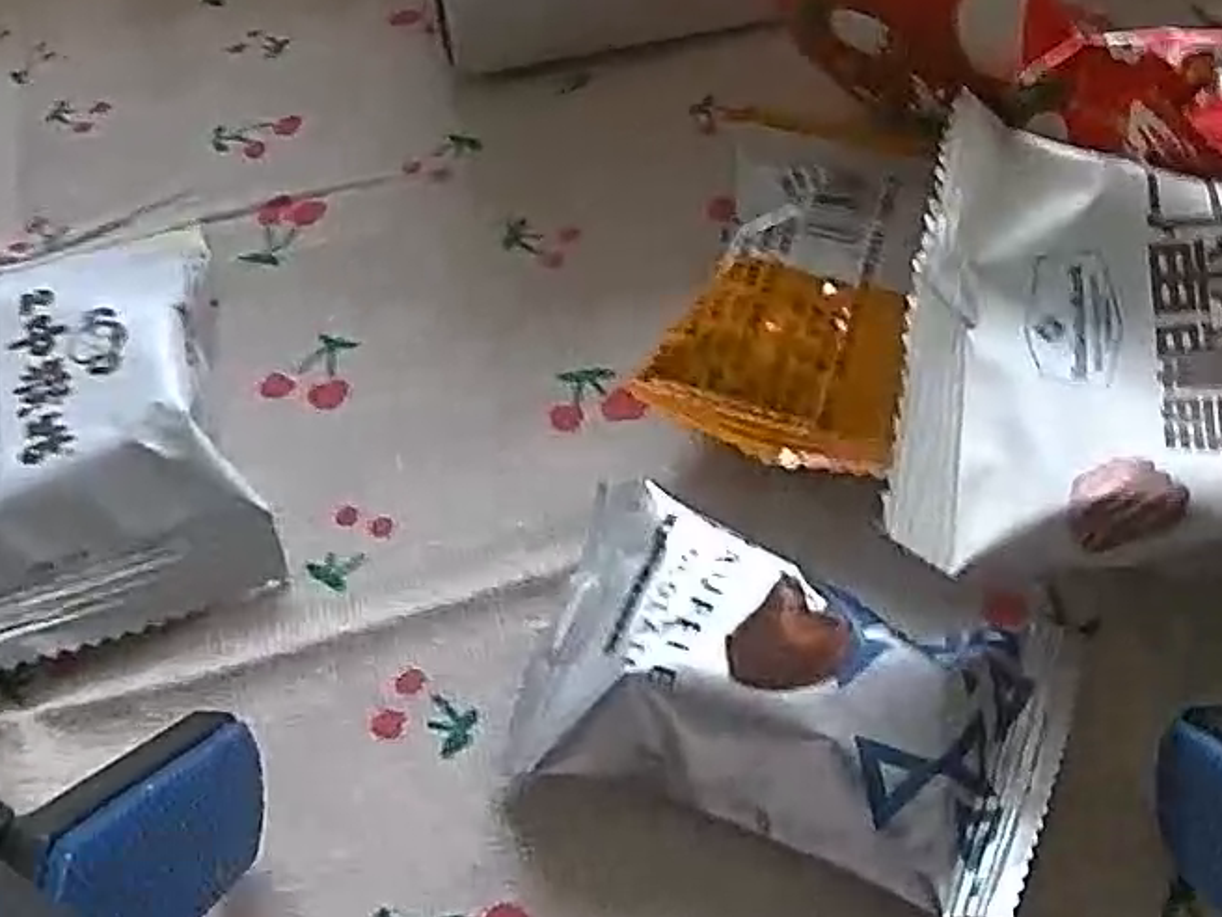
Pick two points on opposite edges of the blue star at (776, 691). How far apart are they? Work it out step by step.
True size ≈ 6.0 cm
Edges: (554, 625), (1054, 774)
Size in the image = √((1054 - 554)² + (774 - 625)²) = 522 px
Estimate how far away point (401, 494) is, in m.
0.19
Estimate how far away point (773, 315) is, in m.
0.19
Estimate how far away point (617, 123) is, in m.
0.24
